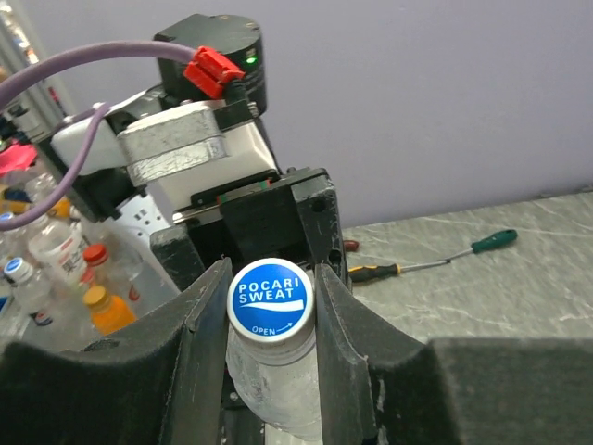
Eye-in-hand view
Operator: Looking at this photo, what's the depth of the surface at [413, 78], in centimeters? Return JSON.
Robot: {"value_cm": 68.7}
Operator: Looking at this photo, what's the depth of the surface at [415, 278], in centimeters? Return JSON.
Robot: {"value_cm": 75.0}
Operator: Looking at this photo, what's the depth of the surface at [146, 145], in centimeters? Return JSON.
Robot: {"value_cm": 16.3}
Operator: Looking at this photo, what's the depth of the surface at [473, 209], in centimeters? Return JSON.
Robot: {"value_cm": 87.1}
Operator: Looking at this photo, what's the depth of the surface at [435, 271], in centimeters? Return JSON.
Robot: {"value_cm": 75.4}
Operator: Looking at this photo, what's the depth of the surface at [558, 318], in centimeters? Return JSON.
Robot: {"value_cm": 65.1}
